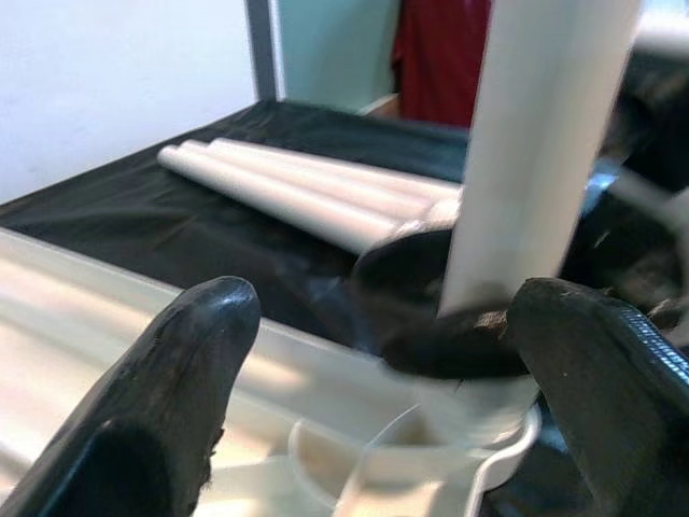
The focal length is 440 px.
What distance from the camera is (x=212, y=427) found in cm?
7.5

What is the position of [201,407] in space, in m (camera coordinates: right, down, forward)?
(-0.024, 0.024, 0.071)

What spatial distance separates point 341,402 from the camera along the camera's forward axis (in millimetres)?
234

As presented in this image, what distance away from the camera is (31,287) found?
327 mm

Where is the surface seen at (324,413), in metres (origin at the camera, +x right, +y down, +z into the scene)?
(-0.014, 0.081, 0.230)

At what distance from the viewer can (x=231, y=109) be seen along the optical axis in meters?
0.84

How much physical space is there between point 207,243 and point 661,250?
348mm

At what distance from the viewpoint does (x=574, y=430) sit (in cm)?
7.9

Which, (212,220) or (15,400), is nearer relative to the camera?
(15,400)

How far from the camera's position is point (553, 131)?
106 millimetres

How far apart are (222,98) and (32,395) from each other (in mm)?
677

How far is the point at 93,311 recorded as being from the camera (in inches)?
11.96

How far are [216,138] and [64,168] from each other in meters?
0.21

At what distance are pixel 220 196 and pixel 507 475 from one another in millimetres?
377

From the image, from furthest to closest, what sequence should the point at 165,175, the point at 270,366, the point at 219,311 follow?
the point at 165,175
the point at 270,366
the point at 219,311

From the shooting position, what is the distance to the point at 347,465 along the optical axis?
212 mm

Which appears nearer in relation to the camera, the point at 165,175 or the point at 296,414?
the point at 296,414
